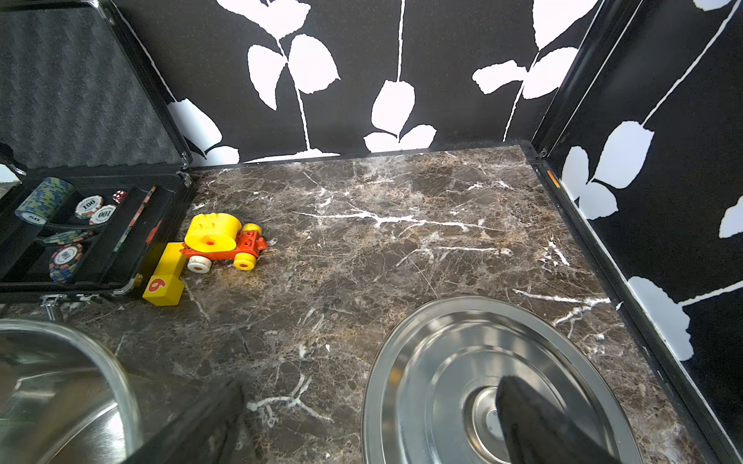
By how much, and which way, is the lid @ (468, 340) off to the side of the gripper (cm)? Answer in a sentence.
To line the gripper up with the lid @ (468, 340), it needs to move 11.6 cm to the right.
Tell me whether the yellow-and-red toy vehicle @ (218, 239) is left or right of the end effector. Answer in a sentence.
To grasp the yellow-and-red toy vehicle @ (218, 239), the jaws have to slide left.
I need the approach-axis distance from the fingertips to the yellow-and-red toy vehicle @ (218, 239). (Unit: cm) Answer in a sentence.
The approach-axis offset between the TCP and the yellow-and-red toy vehicle @ (218, 239) is 23.8 cm.
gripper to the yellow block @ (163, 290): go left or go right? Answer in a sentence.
The lateral correction needed for the yellow block @ (163, 290) is to the left.
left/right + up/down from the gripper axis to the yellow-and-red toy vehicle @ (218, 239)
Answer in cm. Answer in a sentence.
In the gripper's own frame, pointing the fingers straight at the yellow-and-red toy vehicle @ (218, 239) calls for a shift of 19.7 cm to the left and 6.4 cm down.
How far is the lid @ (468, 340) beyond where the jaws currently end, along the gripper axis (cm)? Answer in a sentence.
The approach-axis offset between the TCP and the lid @ (468, 340) is 16.1 cm.
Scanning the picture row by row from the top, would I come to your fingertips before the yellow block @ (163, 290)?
No.
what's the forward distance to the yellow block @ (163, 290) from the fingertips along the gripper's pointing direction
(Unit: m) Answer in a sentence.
The along-axis distance from the fingertips to the yellow block @ (163, 290) works out to 0.202 m.
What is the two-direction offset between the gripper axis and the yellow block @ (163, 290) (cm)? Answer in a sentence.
The sideways and vertical offset from the gripper's axis to the yellow block @ (163, 290) is 26.1 cm to the left and 11.5 cm down.
